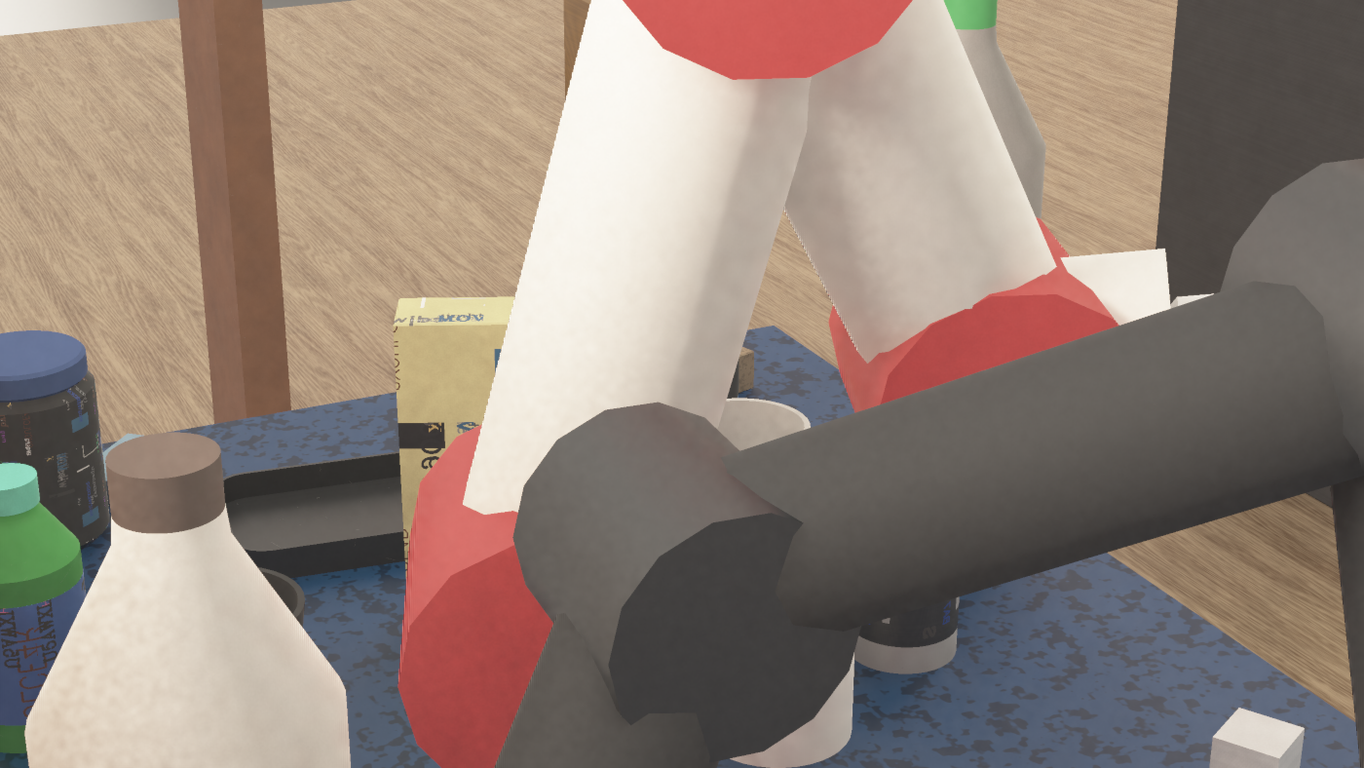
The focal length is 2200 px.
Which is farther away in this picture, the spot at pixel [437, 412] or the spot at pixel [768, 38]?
The spot at pixel [437, 412].
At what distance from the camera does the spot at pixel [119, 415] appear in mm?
3123 millimeters.
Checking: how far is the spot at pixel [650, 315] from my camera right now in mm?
705 millimeters.
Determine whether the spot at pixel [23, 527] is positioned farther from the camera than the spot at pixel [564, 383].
Yes.
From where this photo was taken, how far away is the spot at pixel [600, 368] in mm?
712 millimeters.
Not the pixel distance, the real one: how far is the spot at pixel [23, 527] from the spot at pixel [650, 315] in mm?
424 millimeters.
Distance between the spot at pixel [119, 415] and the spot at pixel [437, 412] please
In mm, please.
2165 millimeters.
